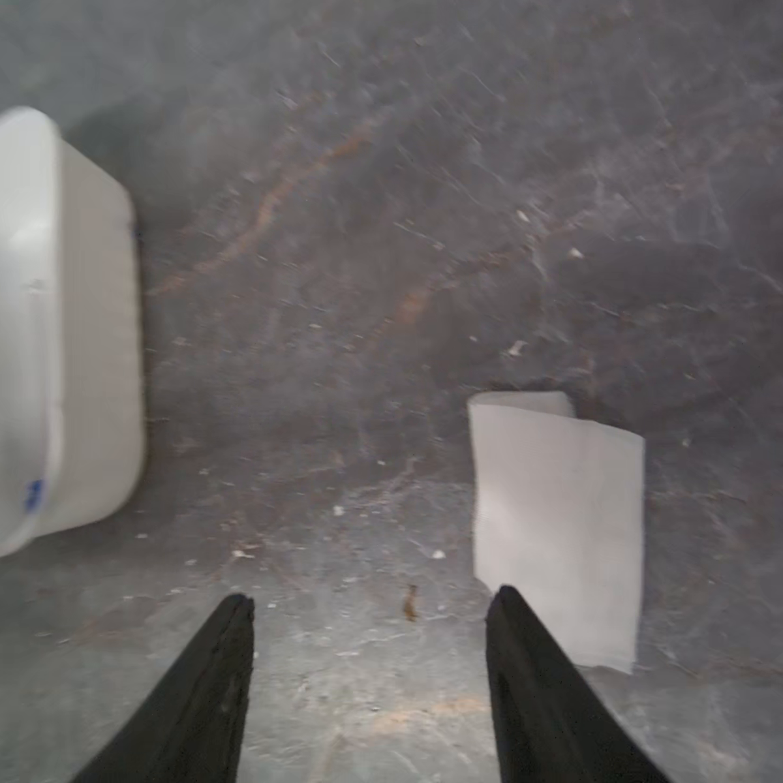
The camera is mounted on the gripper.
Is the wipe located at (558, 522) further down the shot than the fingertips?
No.

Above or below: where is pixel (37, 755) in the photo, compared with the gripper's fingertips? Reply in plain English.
In the photo, pixel (37, 755) is below the gripper's fingertips.

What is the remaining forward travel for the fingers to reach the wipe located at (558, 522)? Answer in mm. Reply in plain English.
The gripper's remaining advance to be level with the wipe located at (558, 522) is 78 mm.

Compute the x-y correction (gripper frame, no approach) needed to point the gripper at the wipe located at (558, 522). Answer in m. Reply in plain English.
The sideways and vertical offset from the gripper's axis to the wipe located at (558, 522) is 0.081 m to the right and 0.045 m down.

